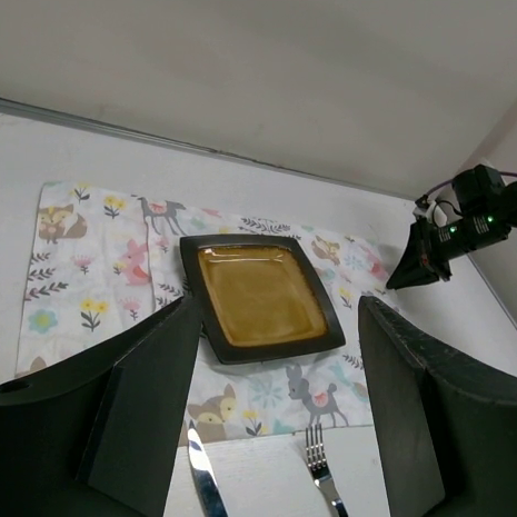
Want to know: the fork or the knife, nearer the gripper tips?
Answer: the knife
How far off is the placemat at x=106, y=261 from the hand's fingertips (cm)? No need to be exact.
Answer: 43 cm
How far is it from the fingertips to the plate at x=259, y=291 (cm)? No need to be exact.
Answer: 45 cm
